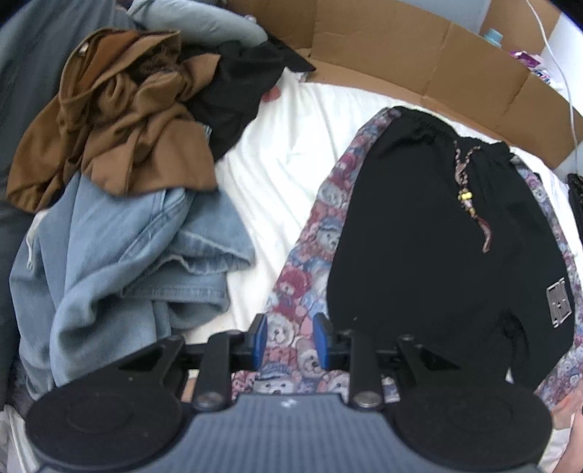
**Question:** Estimate how far from the lens the black shorts at (437, 233) is. Report lengths in cm.
**Answer:** 31.8

**Question:** Can you estimate how far the black shorts at (437, 233) is from the point at (165, 190)? Report lengths in cm.
**Answer:** 33.5

**Question:** Would you say the point at (165, 190) or the bear-print cloth at (310, 255) is farther from the camera?
**Answer:** bear-print cloth at (310, 255)

**Question:** Please report the distance between the lens and the point at (86, 218). Report lengths in cm.
**Answer:** 20.4

**Question:** What's the 3D distance the bear-print cloth at (310, 255) to the point at (354, 219)? Report lengths in cm.
**Answer:** 7.6

**Question:** Depth to the point at (371, 31), please. Report lengths in cm.
**Answer:** 41.5

